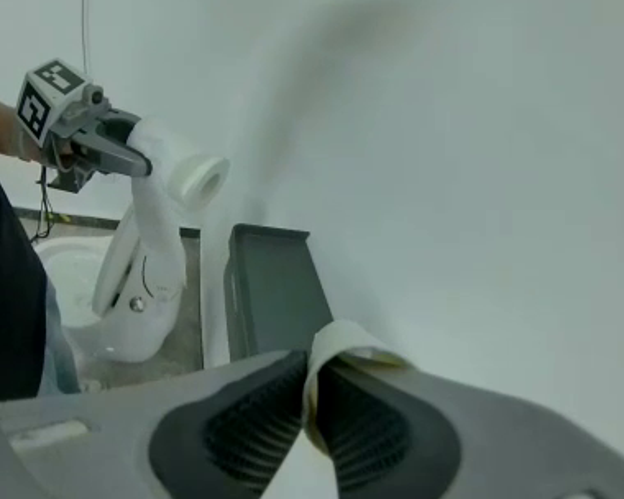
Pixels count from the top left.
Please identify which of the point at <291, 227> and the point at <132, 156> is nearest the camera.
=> point at <132, 156>
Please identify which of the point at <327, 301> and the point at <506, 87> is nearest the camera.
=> point at <506, 87>
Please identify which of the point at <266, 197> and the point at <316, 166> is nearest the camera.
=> point at <316, 166>
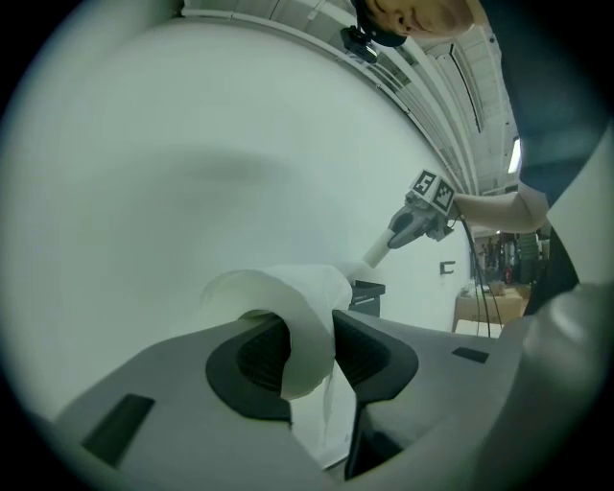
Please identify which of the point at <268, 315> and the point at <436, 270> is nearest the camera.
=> point at <268, 315>
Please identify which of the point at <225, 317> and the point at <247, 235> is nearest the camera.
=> point at <225, 317>
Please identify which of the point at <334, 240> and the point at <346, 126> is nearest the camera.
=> point at <334, 240>
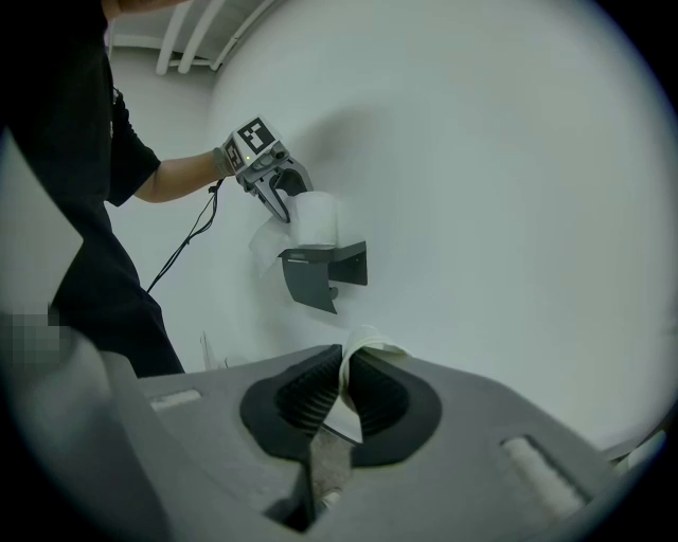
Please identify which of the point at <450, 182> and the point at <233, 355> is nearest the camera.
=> point at <450, 182>
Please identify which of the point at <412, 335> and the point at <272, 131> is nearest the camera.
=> point at <272, 131>
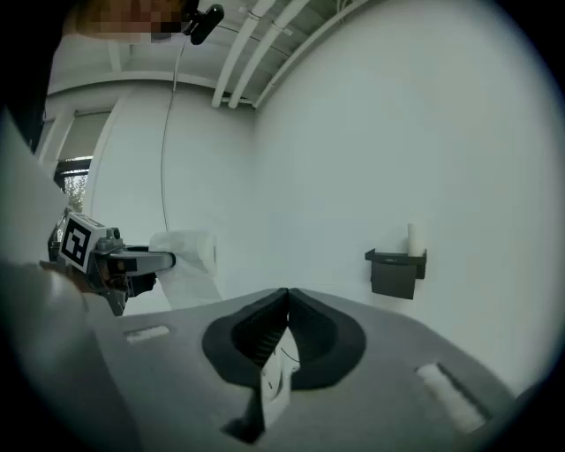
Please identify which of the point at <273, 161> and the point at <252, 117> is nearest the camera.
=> point at <273, 161>
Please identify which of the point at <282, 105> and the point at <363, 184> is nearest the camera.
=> point at <363, 184>
